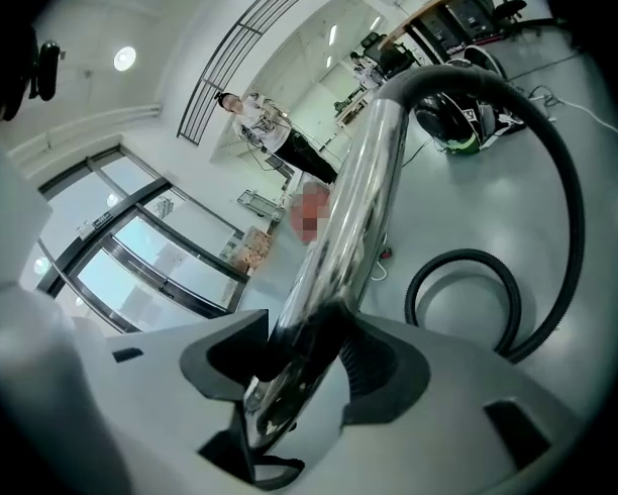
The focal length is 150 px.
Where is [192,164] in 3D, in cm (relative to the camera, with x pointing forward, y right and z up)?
(288.4, -288.1, 204.0)

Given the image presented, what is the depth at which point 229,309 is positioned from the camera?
2.31m

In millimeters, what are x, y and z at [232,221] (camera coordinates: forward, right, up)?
(3154, -1702, 566)

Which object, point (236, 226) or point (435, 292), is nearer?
point (435, 292)

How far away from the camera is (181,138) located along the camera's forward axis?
2.90 metres

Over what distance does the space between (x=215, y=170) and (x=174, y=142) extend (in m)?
1.48

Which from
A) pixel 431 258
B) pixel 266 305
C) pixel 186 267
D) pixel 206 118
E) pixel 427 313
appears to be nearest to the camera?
pixel 427 313

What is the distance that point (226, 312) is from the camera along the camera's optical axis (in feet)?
7.40

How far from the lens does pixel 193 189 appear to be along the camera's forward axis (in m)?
2.69

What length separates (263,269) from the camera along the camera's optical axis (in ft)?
8.24

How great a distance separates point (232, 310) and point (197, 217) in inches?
81.98

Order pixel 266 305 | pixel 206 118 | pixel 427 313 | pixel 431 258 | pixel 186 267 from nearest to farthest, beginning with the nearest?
pixel 427 313 < pixel 431 258 < pixel 266 305 < pixel 186 267 < pixel 206 118

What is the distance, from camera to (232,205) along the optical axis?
3293 mm

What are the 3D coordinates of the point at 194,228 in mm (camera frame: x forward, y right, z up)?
(2617, -2308, 355)

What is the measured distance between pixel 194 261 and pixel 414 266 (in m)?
3.04

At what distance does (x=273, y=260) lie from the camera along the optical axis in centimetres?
235.5

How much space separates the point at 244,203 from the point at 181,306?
8.447ft

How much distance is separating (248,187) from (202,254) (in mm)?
2387

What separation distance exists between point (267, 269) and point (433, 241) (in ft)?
7.20

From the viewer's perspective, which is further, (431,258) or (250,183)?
(250,183)

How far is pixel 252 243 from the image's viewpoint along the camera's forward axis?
2.82 metres

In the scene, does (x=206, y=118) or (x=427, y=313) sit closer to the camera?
(x=427, y=313)

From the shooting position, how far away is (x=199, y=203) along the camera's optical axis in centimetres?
295.8
